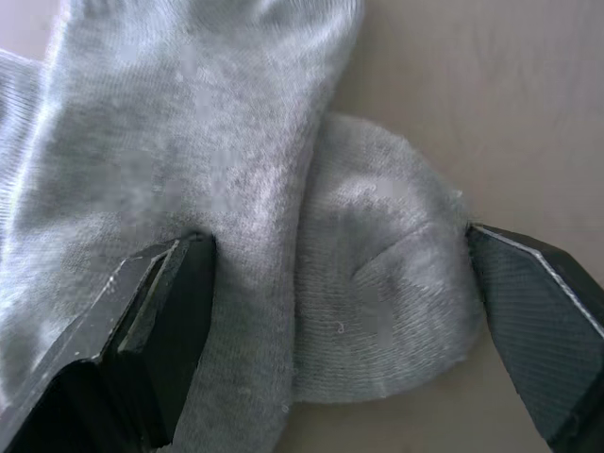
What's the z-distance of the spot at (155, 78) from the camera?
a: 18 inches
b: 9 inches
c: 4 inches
c

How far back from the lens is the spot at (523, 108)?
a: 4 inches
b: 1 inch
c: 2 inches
a

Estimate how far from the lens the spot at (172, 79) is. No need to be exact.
4 inches.

